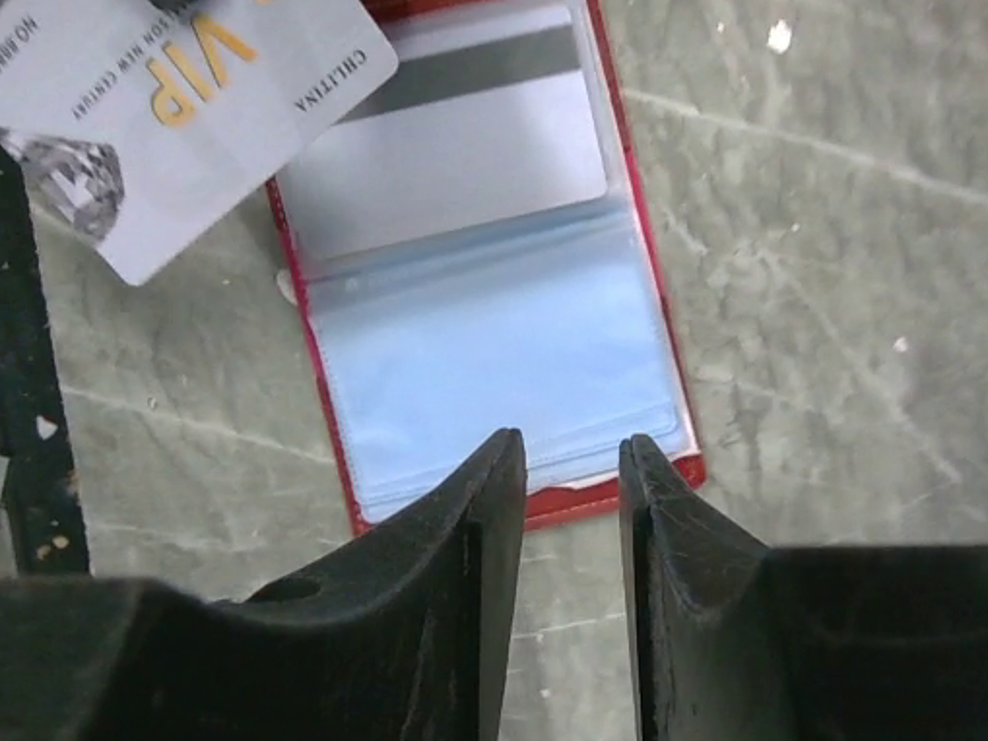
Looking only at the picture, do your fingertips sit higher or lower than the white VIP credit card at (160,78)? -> The fingertips are lower in the picture.
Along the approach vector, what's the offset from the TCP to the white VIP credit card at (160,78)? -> 0.050 m along the approach axis.
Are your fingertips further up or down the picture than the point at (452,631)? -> The fingertips are further up in the picture.
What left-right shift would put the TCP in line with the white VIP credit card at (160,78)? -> Roughly 0.081 m left for the white VIP credit card at (160,78).
